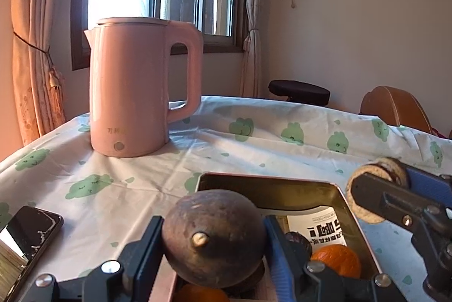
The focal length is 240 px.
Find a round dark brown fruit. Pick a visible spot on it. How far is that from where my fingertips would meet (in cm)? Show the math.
Where the fingertips would meet: at (212, 223), depth ≈ 13.1 cm
Round dark brown fruit: at (214, 245), depth ≈ 8.7 cm
Forward = object depth − fingertip depth = 8.7 − 13.1 = -4.4 cm
Right of the fingertips ≈ 0.1 cm
Down from the fingertips ≈ -0.3 cm
Straight-line distance = √(forward² + right² + down²) = √((-4.4)² + 0.1² + (-0.3)²) = 4.4 cm
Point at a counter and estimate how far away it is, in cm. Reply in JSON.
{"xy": [143, 176], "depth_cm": 30.9}
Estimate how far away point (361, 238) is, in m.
0.163
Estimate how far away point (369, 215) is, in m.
0.102
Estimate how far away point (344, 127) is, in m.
0.413
